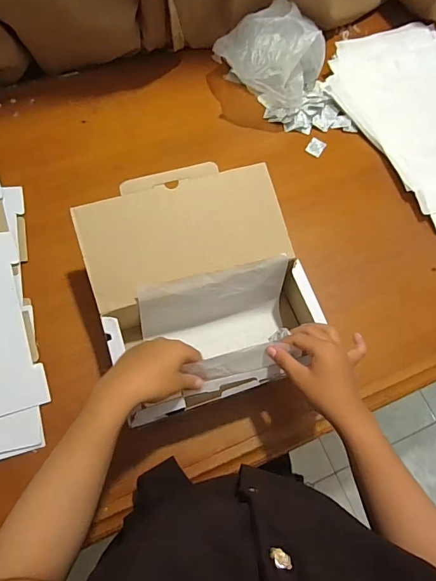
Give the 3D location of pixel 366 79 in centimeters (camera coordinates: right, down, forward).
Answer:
(29.0, -41.3, 78.9)

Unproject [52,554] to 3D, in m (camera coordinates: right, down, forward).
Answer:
(-0.142, 0.226, 0.338)

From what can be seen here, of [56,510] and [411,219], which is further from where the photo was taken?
[411,219]

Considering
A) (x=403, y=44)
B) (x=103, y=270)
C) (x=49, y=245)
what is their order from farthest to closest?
(x=403, y=44), (x=49, y=245), (x=103, y=270)

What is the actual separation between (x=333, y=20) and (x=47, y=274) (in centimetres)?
74.6

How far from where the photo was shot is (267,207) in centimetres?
56.1

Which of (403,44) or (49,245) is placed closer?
(49,245)

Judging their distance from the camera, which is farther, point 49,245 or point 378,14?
point 378,14

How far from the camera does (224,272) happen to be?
21.12 inches

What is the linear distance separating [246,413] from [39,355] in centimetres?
31.2

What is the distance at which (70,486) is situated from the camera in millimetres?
357

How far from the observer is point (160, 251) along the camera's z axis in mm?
539

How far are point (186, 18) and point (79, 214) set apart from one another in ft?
1.503

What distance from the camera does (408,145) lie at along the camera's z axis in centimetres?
75.7

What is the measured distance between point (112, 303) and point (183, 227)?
140mm

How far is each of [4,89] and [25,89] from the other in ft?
0.117

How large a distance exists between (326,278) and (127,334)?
33.3cm

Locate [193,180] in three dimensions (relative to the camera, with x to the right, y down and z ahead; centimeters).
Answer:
(-3.4, -15.1, 54.9)

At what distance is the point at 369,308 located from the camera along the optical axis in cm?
65.4

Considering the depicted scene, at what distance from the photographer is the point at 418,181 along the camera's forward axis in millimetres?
730

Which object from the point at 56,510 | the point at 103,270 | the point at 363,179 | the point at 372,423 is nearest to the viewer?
the point at 56,510

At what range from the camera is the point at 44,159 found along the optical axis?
2.274 ft

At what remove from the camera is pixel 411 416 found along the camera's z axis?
1298 millimetres
